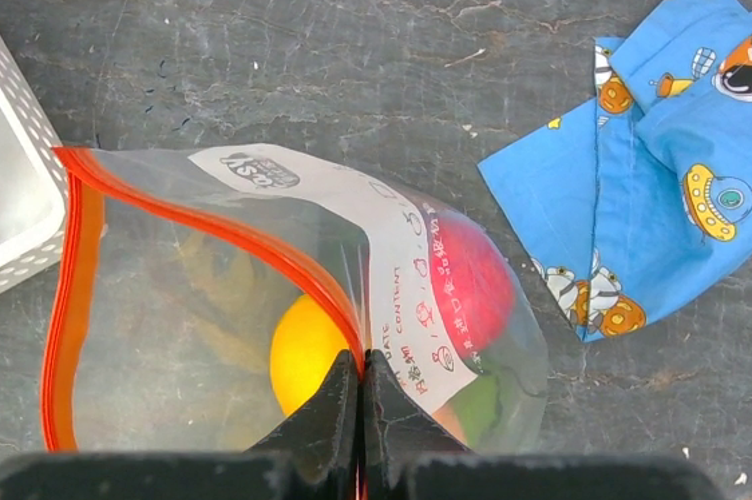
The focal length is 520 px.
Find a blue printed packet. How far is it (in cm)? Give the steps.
Pixel: (663, 189)
Edge pixels: (594, 56), (738, 266)
Size in pixels = √((738 - 594)² + (266 - 56)²) = 255 px
Physical size ≈ 18.5 cm
Depth = focal length · physical size / size in pixels = 520 · 18.5 / 255 = 37.7 cm
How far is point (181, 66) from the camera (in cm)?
37.7
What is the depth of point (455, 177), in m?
0.385
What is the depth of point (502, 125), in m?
0.388
